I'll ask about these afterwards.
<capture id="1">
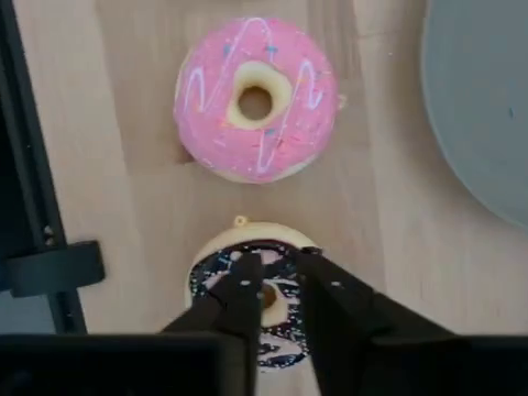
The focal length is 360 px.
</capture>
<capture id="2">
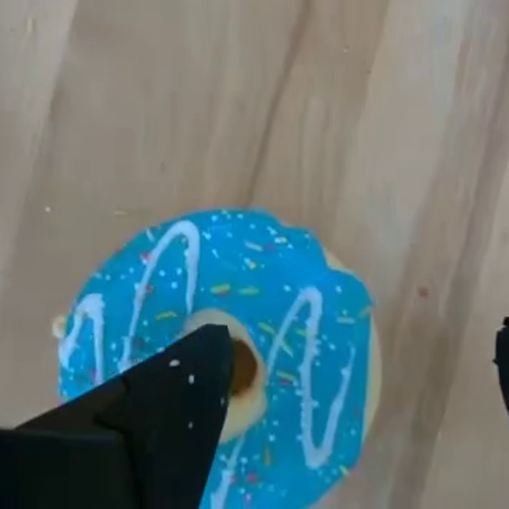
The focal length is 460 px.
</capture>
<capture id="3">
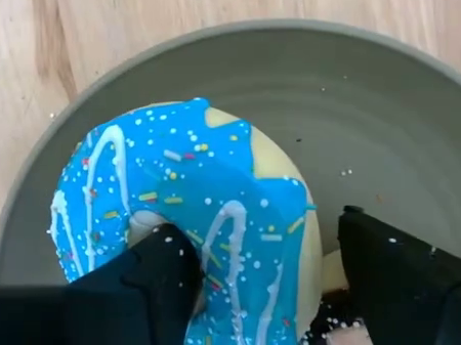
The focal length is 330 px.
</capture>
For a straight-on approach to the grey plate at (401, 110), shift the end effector 2in to the right and 1in up.
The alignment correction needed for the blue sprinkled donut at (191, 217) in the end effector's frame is 1in to the left and 1in up.
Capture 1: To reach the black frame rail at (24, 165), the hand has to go left.
